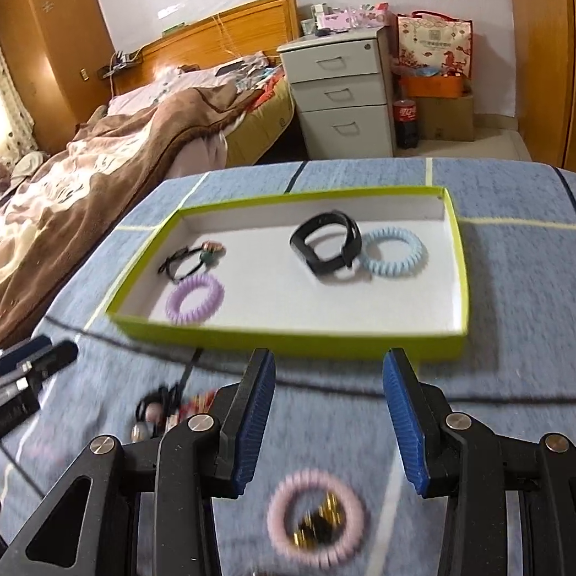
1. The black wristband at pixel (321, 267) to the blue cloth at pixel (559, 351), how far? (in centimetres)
About 18.2 cm.
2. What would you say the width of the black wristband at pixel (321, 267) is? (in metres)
About 0.052 m.
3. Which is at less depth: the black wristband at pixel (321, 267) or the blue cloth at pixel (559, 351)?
The blue cloth.
